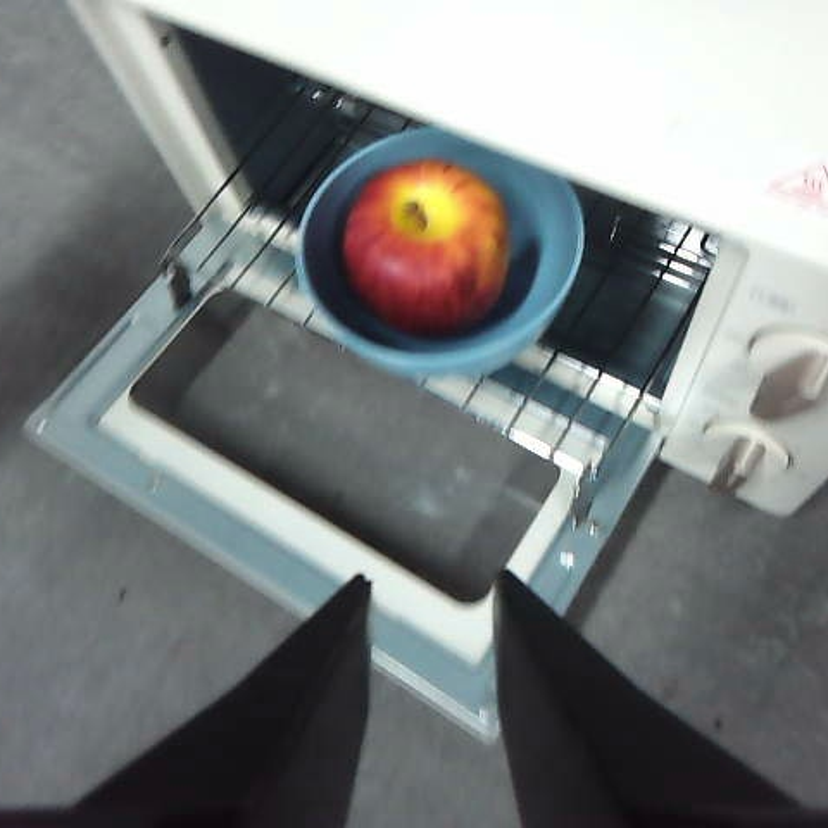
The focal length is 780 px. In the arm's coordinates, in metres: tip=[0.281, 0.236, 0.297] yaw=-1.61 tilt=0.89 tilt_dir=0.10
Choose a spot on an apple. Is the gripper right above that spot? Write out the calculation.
Apple: pixel (425, 242)
Going straight down, the gripper lands at: (522, 759)
Error right in the image ≈ -0.022 m
Error up in the image ≈ 0.172 m
Image right, in the arm's axes = (cos(yaw), sin(yaw)) = (cos(-1.61), sin(-1.61)) = (-0.039, -0.999)
Image up, in the arm's axes = (-sin(yaw), cos(yaw)) = (0.999, -0.039)
Move = error right × image right + error up × image up = -0.022 × (-0.039, -0.999) + 0.172 × (0.999, -0.039) = (0.173, 0.015) m
Goal = tip + move = (0.281, 0.236) + (0.173, 0.015) = (0.454, 0.251) m
Distance to move = √(0.173² + 0.015²) = 0.174 m
Lined up (within 0.02 m)? 0.174 ≥ 0.02, so no
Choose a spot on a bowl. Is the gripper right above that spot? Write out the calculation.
Bowl: pixel (554, 259)
Going straight down, the gripper lands at: (522, 759)
Error right in the image ≈ 0.028 m
Error up in the image ≈ 0.176 m
Image right, in the arm's axes = (cos(yaw), sin(yaw)) = (cos(-1.61), sin(-1.61)) = (-0.039, -0.999)
Image up, in the arm's axes = (-sin(yaw), cos(yaw)) = (0.999, -0.039)
Move = error right × image right + error up × image up = 0.028 × (-0.039, -0.999) + 0.176 × (0.999, -0.039) = (0.175, -0.035) m
Goal = tip + move = (0.281, 0.236) + (0.175, -0.035) = (0.456, 0.201) m
Distance to move = √(0.175² + (-0.035)²) = 0.178 m
Lined up (within 0.02 m)? 0.178 ≥ 0.02, so no
